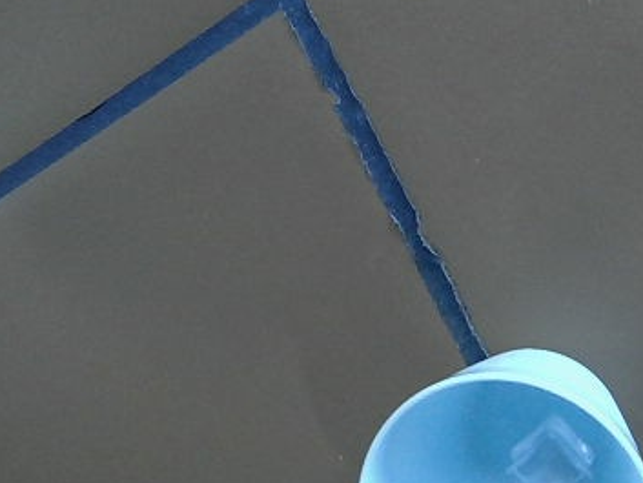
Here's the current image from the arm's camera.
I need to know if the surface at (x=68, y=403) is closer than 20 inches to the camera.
Yes.

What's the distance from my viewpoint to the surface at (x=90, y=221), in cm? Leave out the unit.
35.1

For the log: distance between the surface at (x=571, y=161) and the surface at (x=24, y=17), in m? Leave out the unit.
0.230

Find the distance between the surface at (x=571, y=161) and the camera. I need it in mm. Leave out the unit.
281

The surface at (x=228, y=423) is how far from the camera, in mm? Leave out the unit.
336

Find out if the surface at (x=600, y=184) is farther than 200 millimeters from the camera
Yes.

